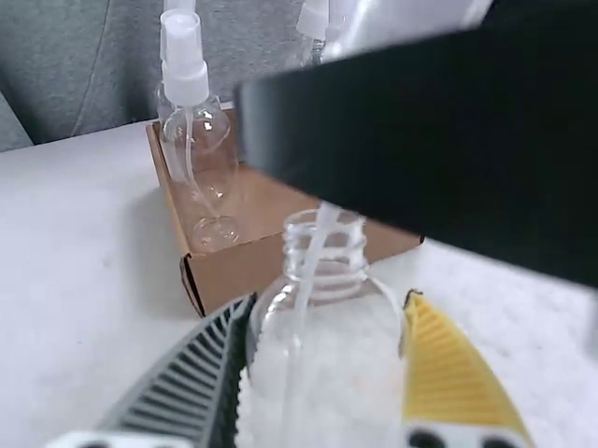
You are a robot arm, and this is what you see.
Which one's nearer, the spot at pixel (22,354) or the spot at pixel (557,403)?
spot at pixel (557,403)
Guess how far the spot at pixel (49,321) is from the lens. I need it in centimeters. Just the number.
26.5
In this picture, how far from the camera is the spot at pixel (475,335), in centimeters? Just the number.
23.7
